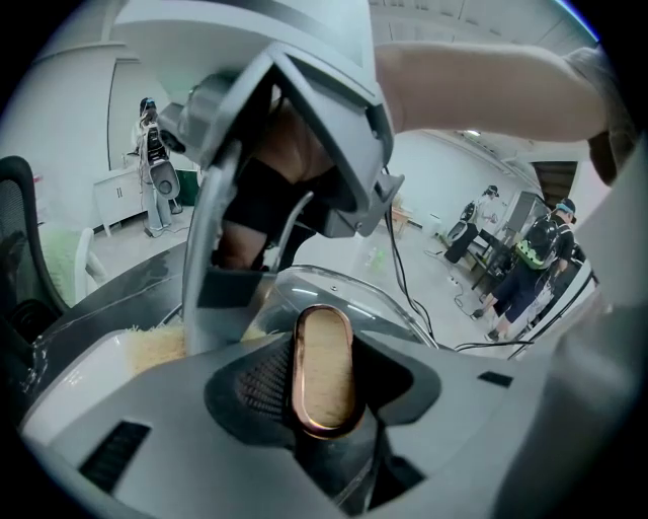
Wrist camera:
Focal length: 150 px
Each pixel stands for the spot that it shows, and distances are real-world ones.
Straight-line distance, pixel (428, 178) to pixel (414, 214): 3.4ft.
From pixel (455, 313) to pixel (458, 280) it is 3.1ft.
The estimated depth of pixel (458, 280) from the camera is 6.4ft.
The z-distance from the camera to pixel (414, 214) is 12.2ft.
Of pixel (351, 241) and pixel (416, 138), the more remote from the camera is pixel (416, 138).
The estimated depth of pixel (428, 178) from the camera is 10.6ft.
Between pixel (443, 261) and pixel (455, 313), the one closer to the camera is pixel (455, 313).
